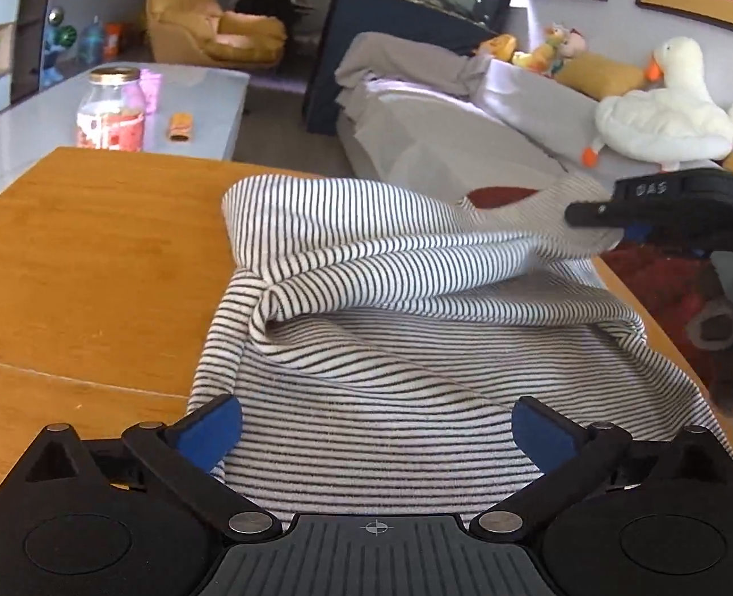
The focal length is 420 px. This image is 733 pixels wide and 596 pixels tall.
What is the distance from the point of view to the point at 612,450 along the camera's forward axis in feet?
0.258

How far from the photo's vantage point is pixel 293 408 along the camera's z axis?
6.37 inches

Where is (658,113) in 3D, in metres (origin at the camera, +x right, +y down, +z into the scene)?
(0.828, -0.526, 0.916)

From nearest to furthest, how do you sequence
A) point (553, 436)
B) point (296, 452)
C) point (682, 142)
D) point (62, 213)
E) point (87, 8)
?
point (553, 436)
point (296, 452)
point (62, 213)
point (682, 142)
point (87, 8)

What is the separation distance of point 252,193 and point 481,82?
2.025 m

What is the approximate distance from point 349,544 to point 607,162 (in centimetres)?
136.7

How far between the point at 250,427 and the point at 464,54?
2.439 m

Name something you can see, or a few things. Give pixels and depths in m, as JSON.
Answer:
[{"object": "plush goose", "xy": [663, 115], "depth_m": 0.903}, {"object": "wooden table", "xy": [62, 263], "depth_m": 0.200}, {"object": "jar", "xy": [110, 109], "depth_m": 0.504}, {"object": "black-and-white striped garment", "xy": [391, 331], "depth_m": 0.218}]

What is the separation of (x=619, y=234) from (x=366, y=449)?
18.8 cm

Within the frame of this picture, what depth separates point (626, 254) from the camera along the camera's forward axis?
54.0 centimetres

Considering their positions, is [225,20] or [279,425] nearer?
[279,425]

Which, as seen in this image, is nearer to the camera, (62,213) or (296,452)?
(296,452)

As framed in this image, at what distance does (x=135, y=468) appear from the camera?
0.269 ft

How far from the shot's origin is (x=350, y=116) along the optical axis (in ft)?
5.577

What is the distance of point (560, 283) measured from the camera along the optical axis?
27.5 centimetres

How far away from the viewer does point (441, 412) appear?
0.176 metres

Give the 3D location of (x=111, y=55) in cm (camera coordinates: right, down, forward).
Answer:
(-249.4, -234.4, 308.7)

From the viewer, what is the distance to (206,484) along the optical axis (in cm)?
7.2
